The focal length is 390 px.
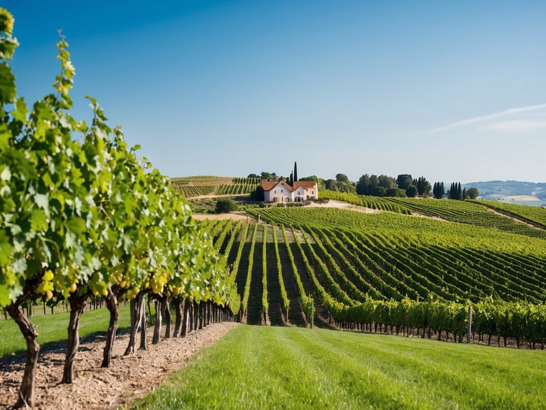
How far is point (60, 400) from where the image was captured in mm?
5070

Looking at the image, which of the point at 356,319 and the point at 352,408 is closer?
the point at 352,408

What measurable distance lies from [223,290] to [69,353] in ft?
44.1

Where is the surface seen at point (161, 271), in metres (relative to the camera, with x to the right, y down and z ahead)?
(-2.56, 1.54, 8.81)

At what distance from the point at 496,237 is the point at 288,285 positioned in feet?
143

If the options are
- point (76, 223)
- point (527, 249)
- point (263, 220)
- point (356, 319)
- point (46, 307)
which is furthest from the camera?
point (263, 220)

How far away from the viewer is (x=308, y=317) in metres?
35.8

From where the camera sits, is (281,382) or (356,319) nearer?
(281,382)

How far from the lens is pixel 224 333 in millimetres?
18987

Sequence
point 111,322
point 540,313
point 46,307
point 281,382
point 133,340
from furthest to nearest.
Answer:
point 46,307
point 540,313
point 133,340
point 111,322
point 281,382

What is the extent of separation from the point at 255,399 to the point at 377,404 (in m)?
1.50

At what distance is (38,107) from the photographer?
398cm

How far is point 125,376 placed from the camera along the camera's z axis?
6929mm

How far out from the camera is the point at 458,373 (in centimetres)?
675

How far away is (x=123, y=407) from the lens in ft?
16.2

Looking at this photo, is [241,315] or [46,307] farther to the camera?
[46,307]

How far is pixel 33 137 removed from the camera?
4.27 meters

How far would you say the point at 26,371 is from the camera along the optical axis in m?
4.75

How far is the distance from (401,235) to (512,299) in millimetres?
25954

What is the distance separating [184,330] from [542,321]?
69.0 ft

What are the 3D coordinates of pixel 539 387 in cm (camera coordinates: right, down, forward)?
(399, 274, 596)

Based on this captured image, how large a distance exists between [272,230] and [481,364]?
59753mm

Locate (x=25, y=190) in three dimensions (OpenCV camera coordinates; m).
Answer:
(-2.42, -0.14, 3.69)
